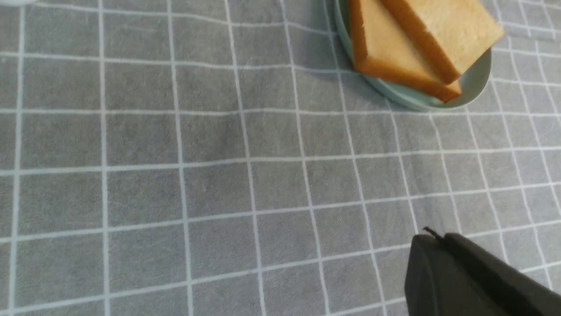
| the bread at x=420, y=39 camera distance (mm) | 347 |
| depth reading for pixel x=239, y=80 (mm) | 314 |
| shallower of pixel x=276, y=38 and pixel x=226, y=190 | pixel x=226, y=190 |
| pixel x=335, y=292 z-depth (mm) | 298 |
| pixel x=362, y=145 distance from viewpoint (mm) | 351 |
| nearest pick (pixel x=165, y=37, pixel x=332, y=84) | pixel x=165, y=37 |
